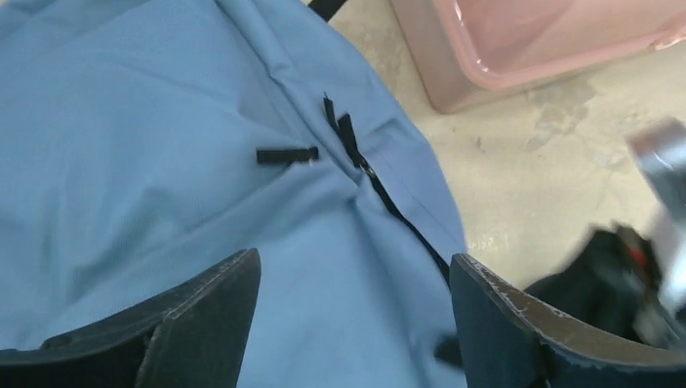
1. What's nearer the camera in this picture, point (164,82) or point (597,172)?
point (164,82)
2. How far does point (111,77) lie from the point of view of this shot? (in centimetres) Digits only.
27.7
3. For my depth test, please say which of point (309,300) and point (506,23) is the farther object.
point (309,300)
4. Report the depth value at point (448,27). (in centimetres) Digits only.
30.5
